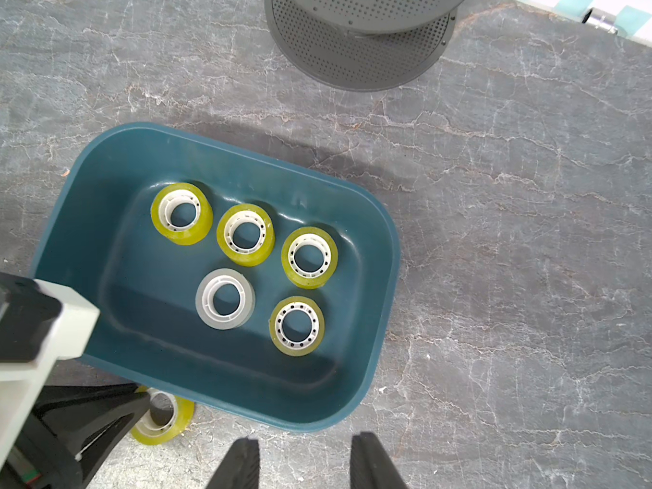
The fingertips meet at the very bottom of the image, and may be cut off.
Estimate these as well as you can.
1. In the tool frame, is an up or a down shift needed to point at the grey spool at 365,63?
Shift up.
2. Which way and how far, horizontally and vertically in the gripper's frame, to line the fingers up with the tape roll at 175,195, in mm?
It's 117 millimeters to the left and 23 millimeters up.
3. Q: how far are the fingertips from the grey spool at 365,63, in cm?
Close to 34.3 centimeters.
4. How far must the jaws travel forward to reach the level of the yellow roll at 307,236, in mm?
About 203 millimeters.
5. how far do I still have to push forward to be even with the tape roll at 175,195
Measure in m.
The tape roll at 175,195 is 0.222 meters ahead.
